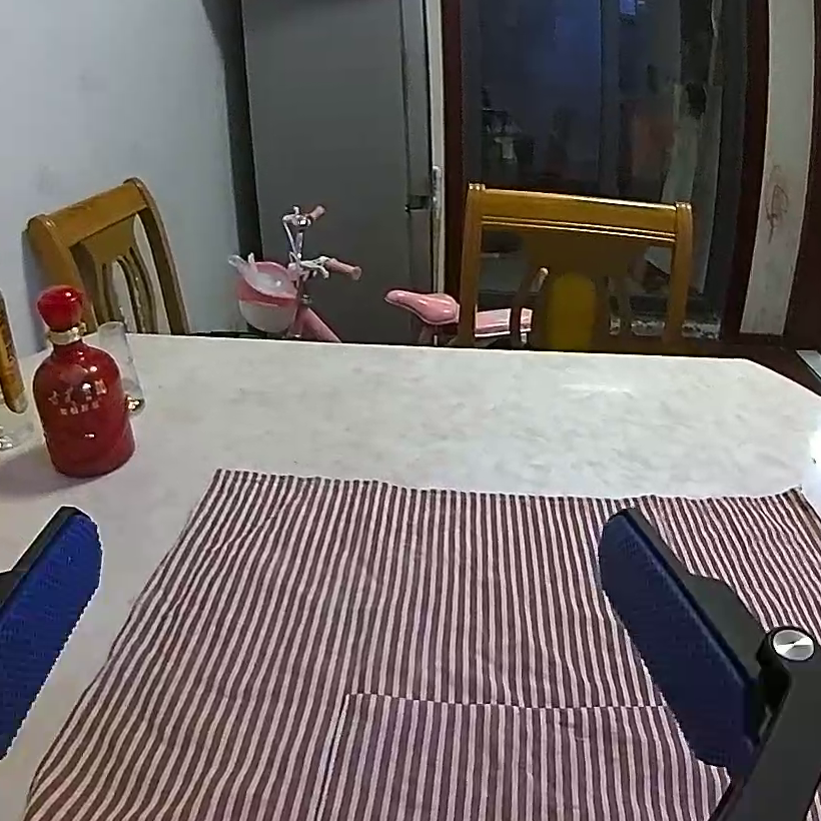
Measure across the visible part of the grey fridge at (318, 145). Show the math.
Real size ≈ 56.0 cm
Opposite edges: (253, 145), (430, 146)
Size in the image = √((430 − 253)² + (146 − 145)²) = 177 px
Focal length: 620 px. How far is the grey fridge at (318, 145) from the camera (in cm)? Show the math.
Depth = focal length × real size / size in the image = 620 × 56.0 / 177 = 196.2 cm
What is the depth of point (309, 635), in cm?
40.7
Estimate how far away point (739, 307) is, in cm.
256.6
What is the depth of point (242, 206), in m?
2.070
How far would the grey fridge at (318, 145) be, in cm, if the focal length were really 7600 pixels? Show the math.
Depth = focal length × real size / size in the image = 7600 × 56.0 / 177 = 2404.5 cm
